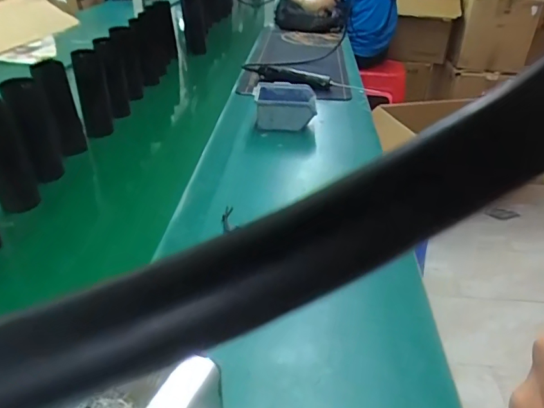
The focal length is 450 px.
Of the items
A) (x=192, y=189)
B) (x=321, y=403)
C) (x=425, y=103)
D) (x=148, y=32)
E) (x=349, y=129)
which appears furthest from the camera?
(x=425, y=103)

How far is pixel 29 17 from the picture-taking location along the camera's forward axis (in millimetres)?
1908

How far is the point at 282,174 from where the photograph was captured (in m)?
0.835

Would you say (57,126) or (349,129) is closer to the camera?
(57,126)

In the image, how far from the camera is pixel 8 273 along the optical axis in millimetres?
722

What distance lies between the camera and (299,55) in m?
1.608

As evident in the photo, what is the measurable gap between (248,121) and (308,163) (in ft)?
0.614

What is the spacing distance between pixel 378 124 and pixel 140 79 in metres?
1.410

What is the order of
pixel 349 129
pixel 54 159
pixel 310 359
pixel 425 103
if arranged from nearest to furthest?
1. pixel 310 359
2. pixel 54 159
3. pixel 349 129
4. pixel 425 103

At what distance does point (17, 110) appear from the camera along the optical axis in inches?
29.45

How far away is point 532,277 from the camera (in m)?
1.770

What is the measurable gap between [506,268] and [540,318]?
30.1 centimetres

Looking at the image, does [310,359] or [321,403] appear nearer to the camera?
[321,403]

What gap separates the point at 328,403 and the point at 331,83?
0.992m

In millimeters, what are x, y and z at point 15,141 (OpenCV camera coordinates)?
(-403, -98, 728)

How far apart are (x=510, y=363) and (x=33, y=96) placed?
1.498 metres

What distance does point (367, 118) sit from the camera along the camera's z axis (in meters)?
1.096

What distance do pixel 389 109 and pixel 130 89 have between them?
5.203ft

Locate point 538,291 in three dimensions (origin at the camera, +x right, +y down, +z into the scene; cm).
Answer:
(102.7, 33.6, 169.5)

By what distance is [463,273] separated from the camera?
1.786 meters

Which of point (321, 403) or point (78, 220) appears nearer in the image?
point (321, 403)

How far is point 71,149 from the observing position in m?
0.893

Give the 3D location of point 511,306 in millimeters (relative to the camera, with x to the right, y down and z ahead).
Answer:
(888, 380, 1634)
